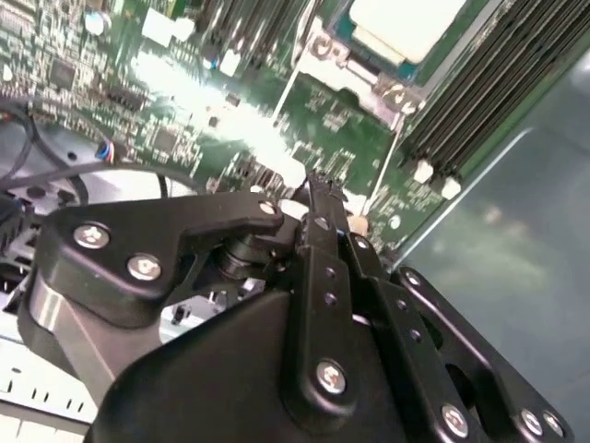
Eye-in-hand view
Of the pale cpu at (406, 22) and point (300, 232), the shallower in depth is point (300, 232).
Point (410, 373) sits 0.07m from the camera.
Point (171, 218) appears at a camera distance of 0.09m.
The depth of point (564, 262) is 0.15m.
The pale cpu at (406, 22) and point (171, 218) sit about 0.14m from each other.
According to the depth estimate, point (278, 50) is 0.18m from the camera.
